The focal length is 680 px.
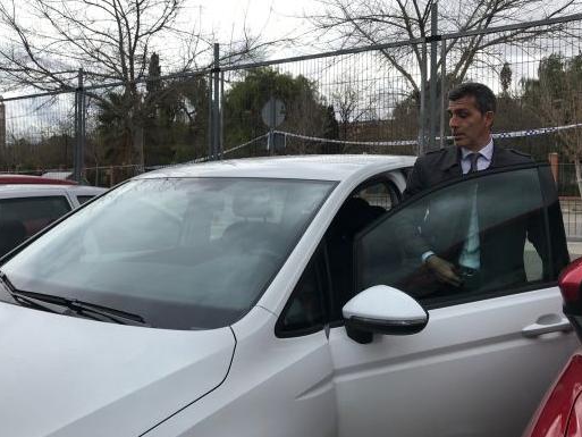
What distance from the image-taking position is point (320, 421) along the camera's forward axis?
2.15 metres

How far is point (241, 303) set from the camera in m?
2.19

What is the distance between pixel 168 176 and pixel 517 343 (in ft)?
5.54

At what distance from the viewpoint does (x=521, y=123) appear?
6976 mm

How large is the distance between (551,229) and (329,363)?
52.5 inches

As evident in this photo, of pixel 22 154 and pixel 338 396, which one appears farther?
pixel 22 154

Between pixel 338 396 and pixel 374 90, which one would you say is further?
pixel 374 90

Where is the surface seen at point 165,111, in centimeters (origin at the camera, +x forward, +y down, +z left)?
(1246, -195, 230)

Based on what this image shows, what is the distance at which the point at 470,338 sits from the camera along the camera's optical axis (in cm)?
254

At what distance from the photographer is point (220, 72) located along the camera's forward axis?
874 centimetres

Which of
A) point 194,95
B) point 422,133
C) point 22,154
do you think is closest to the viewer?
point 422,133

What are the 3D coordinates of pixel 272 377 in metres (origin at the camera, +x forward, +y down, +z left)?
(2.02, 0.47, 0.05)

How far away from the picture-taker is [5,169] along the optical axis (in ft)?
43.0

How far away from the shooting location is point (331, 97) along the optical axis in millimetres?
8045

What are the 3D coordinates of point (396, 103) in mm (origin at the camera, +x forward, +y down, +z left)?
(7334, -1235, -1138)

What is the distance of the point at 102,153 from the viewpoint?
39.7ft

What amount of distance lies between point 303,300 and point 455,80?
209 inches

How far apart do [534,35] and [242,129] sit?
392 cm

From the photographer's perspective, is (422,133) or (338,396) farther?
(422,133)

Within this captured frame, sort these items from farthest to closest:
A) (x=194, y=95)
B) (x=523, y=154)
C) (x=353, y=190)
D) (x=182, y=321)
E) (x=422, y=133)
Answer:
(x=194, y=95) → (x=422, y=133) → (x=523, y=154) → (x=353, y=190) → (x=182, y=321)

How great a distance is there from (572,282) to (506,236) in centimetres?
51

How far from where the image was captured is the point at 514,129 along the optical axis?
6930 mm

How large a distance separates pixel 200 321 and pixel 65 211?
314 centimetres
